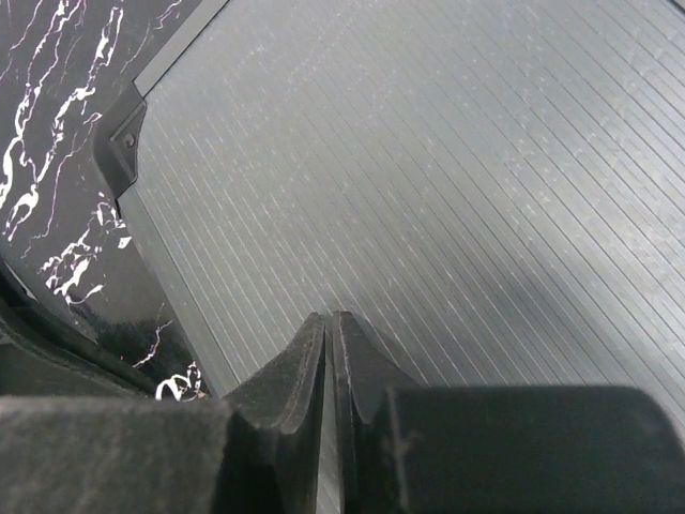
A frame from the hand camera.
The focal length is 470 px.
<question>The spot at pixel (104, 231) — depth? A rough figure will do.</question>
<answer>Around 14 inches.</answer>
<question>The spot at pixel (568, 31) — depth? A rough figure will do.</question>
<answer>Around 5 inches.</answer>
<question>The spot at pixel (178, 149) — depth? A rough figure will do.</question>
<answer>Around 7 inches.</answer>
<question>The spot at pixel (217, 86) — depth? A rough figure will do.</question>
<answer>Around 7 inches.</answer>
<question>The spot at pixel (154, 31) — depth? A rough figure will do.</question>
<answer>Around 13 inches.</answer>
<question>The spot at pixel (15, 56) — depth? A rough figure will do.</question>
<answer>Around 16 inches.</answer>
